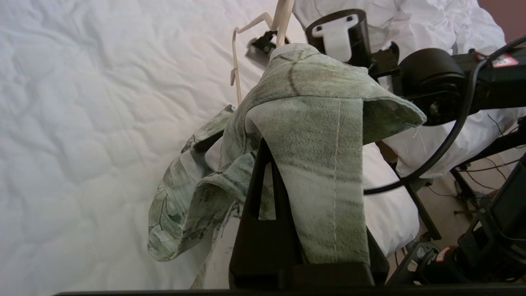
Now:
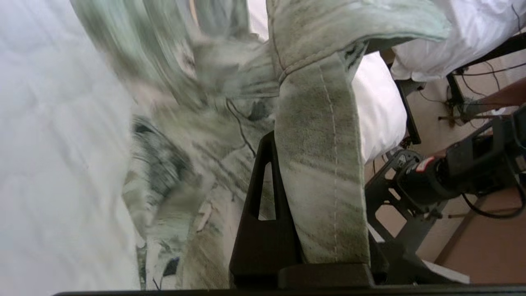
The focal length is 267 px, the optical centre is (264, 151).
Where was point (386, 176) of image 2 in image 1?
[409, 268]
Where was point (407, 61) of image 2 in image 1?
[409, 161]
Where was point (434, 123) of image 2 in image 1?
[450, 218]
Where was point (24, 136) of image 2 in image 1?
[107, 229]
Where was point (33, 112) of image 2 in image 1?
[116, 210]
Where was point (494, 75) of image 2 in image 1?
[498, 169]
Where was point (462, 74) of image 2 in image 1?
[466, 170]
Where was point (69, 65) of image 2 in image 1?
[146, 174]
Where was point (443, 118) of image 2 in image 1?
[459, 212]
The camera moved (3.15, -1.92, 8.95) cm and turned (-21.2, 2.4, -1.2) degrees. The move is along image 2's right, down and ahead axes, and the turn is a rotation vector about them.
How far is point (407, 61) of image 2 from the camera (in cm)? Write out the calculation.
In image 1: (409, 161)
Lens distortion: small
With the camera's turn undone = (409, 161) rotated by (21.2, -2.4, 1.2) degrees = (403, 63)
Disparity in x = 403 - 407 = -4 px, too small to triangulate
Depth by eye ≈ 102.3 cm
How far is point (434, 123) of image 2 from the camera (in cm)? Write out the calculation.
In image 1: (450, 218)
Lens distortion: small
With the camera's turn undone = (450, 218) rotated by (21.2, -2.4, 1.2) degrees = (429, 121)
Disparity in x = 429 - 434 = -5 px, too small to triangulate
Depth by eye ≈ 156.2 cm
